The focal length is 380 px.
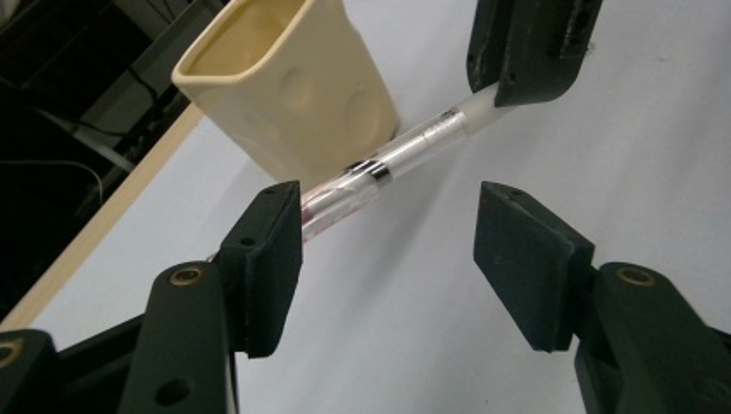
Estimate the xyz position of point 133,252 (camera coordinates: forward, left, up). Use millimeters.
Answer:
(329, 205, -40)

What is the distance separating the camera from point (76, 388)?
0.063 metres

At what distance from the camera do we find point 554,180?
19.9 cm

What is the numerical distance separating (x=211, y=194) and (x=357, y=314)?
18.9 cm

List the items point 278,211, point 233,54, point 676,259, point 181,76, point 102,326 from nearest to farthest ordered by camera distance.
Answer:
point 278,211, point 676,259, point 181,76, point 233,54, point 102,326

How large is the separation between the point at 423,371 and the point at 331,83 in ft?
0.499

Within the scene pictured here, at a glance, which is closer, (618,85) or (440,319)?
(440,319)

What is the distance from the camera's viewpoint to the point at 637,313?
6.1 centimetres

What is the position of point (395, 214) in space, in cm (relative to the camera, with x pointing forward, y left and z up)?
(23.1, -1.8, -0.5)

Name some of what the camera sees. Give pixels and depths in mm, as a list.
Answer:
- pen [388, 159]: 121 mm
- cup [285, 78]: 176 mm

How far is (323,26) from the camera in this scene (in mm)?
187

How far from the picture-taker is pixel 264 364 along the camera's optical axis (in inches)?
8.49

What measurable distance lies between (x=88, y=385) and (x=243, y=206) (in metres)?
0.240

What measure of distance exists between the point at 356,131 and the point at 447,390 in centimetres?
14.5

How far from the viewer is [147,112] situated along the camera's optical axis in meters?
1.596

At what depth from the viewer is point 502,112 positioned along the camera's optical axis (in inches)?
4.97

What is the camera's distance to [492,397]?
16.0cm

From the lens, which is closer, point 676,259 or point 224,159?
point 676,259
